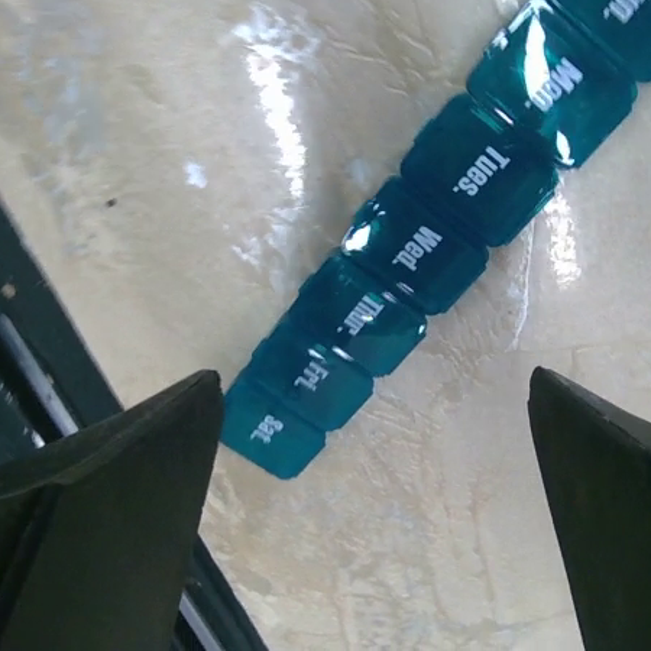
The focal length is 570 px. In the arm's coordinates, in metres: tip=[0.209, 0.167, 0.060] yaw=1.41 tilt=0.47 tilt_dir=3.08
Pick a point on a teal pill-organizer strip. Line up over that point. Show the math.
Teal pill-organizer strip: pixel (551, 87)
Spot straight below the gripper: (380, 326)
Error right in the picture ≈ 0.045 m
Error up in the picture ≈ 0.070 m
Picture right, in the arm's axes = (cos(yaw), sin(yaw)) = (cos(1.41), sin(1.41)) = (0.160, 0.987)
Picture up, in the arm's axes = (-sin(yaw), cos(yaw)) = (-0.987, 0.160)
Move = error right × picture right + error up × picture up = 0.045 × (0.160, 0.987) + 0.070 × (-0.987, 0.160) = (-0.062, 0.056) m
Target = tip + move = (0.209, 0.167) + (-0.062, 0.056) = (0.147, 0.223) m
Length of the move = √((-0.062)² + 0.056²) = 0.084 m
Already lined up (within 0.02 m)? 0.084 ≥ 0.02, so no
